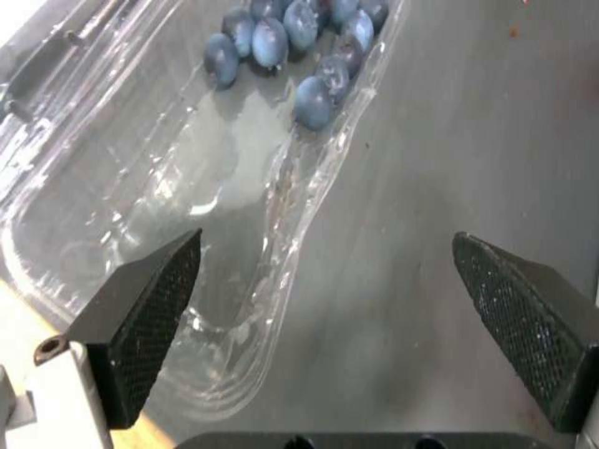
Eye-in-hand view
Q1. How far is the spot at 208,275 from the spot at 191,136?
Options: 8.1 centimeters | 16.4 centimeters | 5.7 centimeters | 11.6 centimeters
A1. 5.7 centimeters

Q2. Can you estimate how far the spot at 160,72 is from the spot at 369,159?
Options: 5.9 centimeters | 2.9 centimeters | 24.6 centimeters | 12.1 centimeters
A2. 12.1 centimeters

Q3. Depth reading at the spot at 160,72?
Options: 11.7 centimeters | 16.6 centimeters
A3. 16.6 centimeters

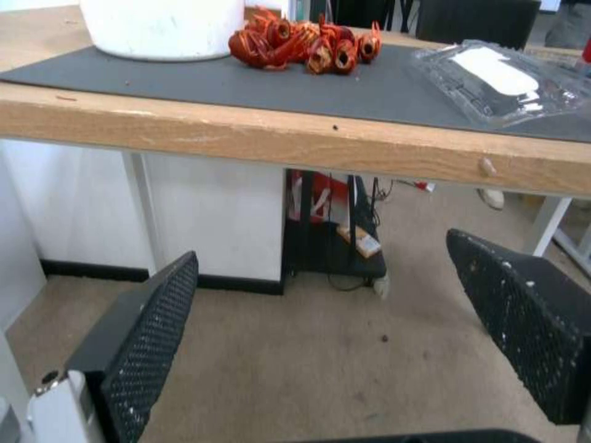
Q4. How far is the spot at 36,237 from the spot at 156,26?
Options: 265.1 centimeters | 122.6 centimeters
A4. 122.6 centimeters

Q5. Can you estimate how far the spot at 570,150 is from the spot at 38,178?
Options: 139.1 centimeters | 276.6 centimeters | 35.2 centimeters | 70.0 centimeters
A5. 139.1 centimeters

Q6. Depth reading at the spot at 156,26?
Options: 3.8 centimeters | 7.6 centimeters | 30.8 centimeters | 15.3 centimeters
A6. 30.8 centimeters

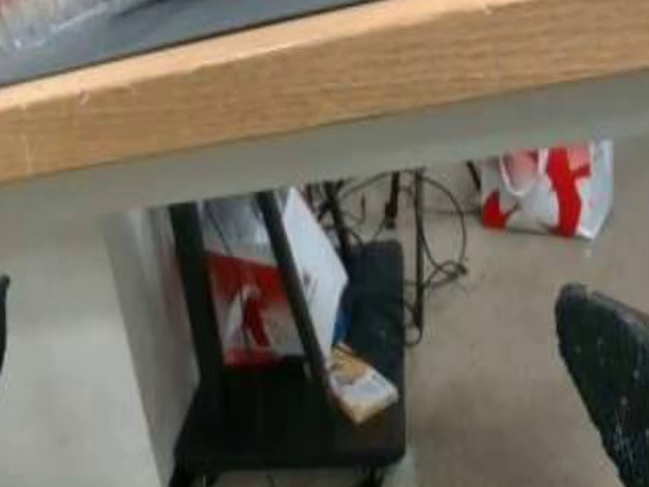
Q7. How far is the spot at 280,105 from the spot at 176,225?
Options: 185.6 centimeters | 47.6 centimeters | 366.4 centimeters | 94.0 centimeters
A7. 94.0 centimeters

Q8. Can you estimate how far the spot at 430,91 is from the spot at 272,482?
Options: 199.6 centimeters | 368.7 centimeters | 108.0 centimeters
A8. 108.0 centimeters

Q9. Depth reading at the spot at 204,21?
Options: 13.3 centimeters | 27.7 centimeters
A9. 27.7 centimeters

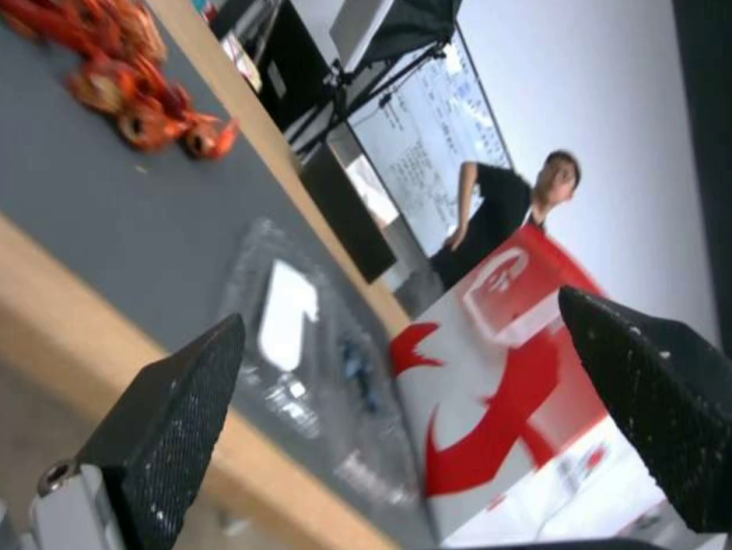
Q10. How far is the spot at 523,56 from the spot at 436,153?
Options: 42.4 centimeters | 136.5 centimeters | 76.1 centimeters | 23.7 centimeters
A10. 76.1 centimeters

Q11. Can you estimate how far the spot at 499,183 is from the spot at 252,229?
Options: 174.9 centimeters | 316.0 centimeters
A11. 174.9 centimeters

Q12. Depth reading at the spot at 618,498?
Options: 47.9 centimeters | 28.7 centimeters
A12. 47.9 centimeters

